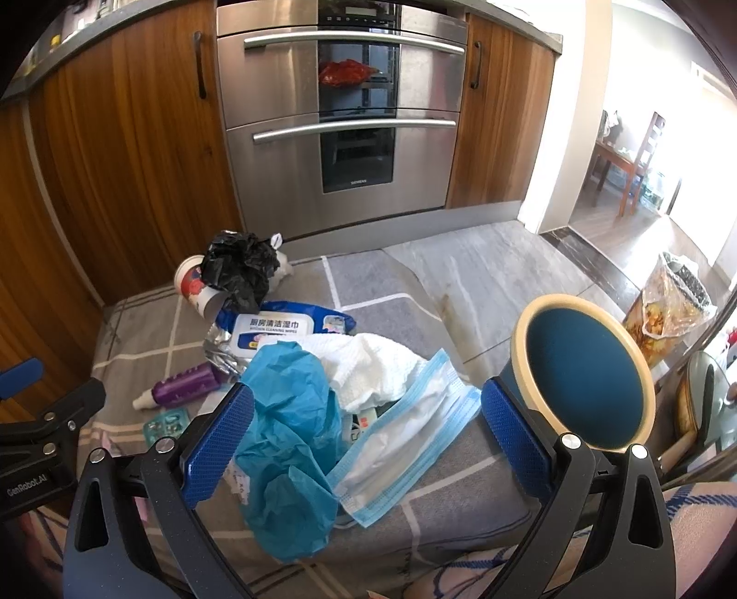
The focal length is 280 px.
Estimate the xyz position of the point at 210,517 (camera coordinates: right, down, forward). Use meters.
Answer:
(-0.153, 0.205, 0.184)

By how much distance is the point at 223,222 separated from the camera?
1.885 feet

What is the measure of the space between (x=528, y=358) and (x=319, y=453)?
0.237m

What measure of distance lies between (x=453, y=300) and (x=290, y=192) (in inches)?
19.05

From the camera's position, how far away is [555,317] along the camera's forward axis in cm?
36.1

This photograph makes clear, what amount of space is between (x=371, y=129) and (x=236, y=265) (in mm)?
477

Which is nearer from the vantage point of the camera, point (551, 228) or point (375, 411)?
point (375, 411)

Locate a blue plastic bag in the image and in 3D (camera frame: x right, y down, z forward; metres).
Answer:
(290,443), at (-0.055, 0.098, 0.179)

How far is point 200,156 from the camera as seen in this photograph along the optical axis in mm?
445

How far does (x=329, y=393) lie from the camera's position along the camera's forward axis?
8.84 inches

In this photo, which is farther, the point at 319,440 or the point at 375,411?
the point at 375,411

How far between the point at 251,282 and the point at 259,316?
0.140ft

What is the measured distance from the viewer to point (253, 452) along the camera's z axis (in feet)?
0.584

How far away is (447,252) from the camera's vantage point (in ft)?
2.802

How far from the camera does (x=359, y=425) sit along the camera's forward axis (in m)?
0.247

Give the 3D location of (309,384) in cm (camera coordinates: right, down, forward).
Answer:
(-4.8, 6.5, 22.4)

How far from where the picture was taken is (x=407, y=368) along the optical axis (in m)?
0.279

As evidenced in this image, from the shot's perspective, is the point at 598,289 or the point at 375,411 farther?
the point at 598,289

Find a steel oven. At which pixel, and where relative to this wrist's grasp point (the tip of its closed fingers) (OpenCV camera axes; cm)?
[341, 120], offset (-6.0, -43.9, 39.8)

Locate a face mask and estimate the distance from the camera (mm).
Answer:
(406, 438), 226 mm
